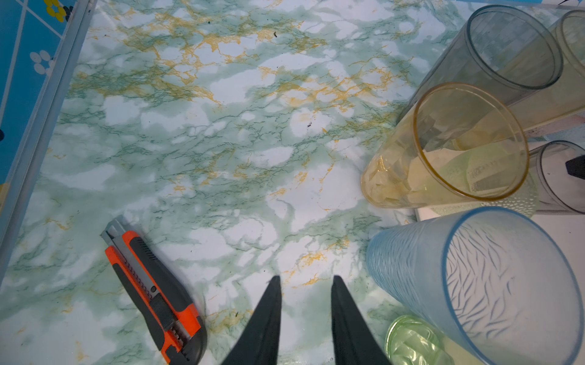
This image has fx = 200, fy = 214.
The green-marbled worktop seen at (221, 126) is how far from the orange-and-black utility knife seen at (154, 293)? about 18.9 centimetres
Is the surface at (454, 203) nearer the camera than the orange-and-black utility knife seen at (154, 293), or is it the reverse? the surface at (454, 203)
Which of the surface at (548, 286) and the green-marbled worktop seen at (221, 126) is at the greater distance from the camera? the green-marbled worktop seen at (221, 126)
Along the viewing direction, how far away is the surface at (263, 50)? about 31.6 centimetres
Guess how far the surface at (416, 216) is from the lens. about 26.0 centimetres
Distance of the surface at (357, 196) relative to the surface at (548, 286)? about 16.5 centimetres
